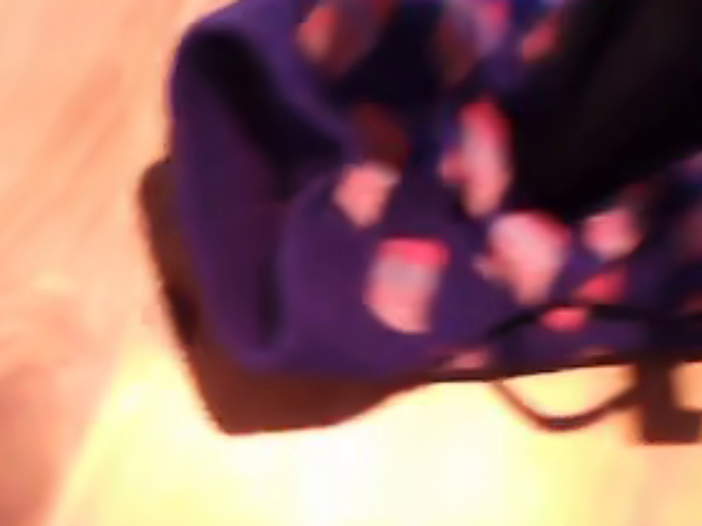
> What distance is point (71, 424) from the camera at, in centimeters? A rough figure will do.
24 cm
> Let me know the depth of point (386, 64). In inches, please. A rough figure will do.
10 in
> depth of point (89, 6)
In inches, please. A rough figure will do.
10 in
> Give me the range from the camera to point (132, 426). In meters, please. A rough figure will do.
0.24 m
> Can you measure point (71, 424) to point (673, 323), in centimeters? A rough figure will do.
13 cm
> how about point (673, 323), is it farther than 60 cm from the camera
no
